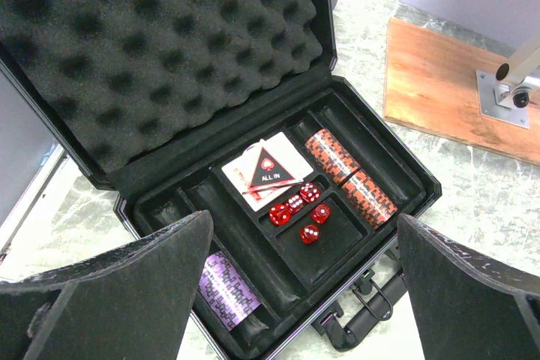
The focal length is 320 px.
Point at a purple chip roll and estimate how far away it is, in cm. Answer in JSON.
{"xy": [223, 288], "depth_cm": 30.8}
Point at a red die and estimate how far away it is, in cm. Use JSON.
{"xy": [309, 232], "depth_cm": 37.4}
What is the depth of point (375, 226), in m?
0.39
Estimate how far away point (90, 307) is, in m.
0.07
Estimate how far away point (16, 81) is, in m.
0.23
